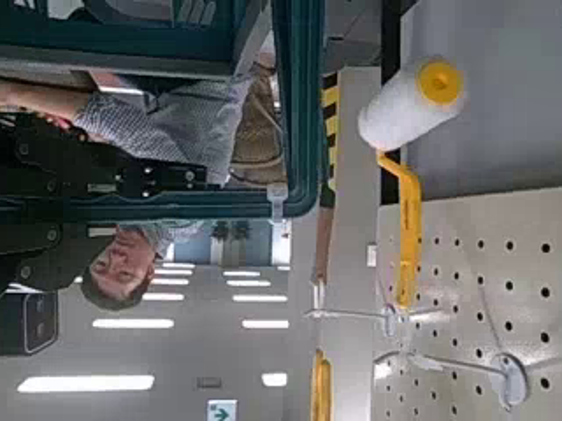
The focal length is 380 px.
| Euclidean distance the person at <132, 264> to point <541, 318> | 42.3in |
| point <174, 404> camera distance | 127.1in |
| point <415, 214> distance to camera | 10.2in |
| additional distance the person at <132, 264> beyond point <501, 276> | 33.1in |
